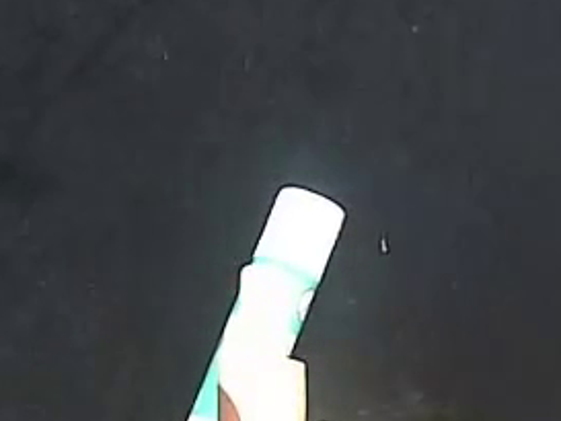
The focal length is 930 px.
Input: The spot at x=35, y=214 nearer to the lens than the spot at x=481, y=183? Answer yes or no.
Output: yes
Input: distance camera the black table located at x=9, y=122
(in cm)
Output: 25.4 cm
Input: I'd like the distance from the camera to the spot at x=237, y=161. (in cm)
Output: 27.3 cm
